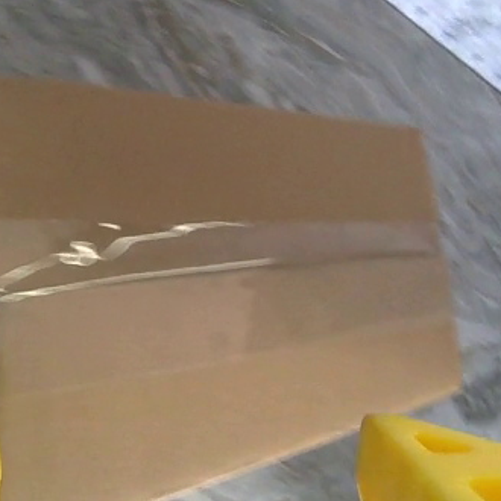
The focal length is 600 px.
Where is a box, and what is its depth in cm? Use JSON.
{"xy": [175, 292], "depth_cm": 19.4}
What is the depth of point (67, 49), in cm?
38.9
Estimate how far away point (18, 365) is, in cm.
15.9
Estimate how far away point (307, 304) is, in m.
0.229
